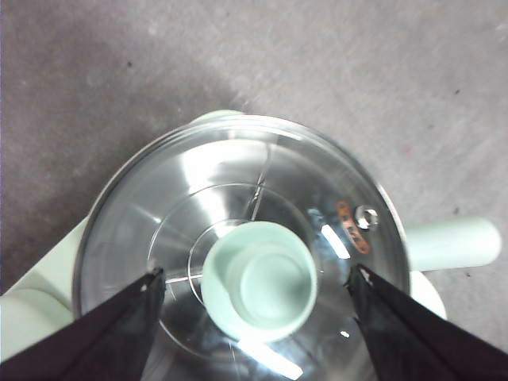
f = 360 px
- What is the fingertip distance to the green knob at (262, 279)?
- 0.5 centimeters
